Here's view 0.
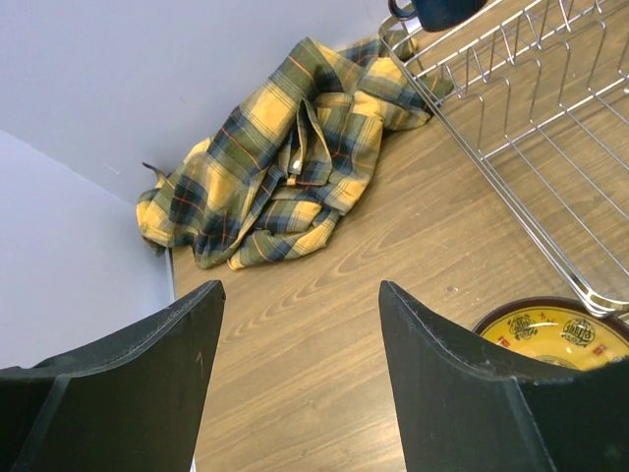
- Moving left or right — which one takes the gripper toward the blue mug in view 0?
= right
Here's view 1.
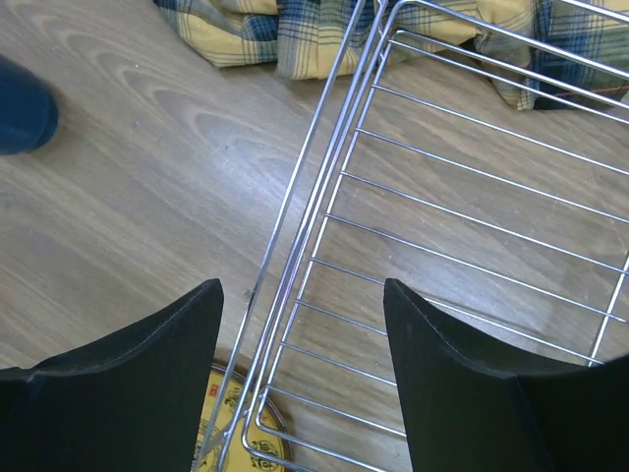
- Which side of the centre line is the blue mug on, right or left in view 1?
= left
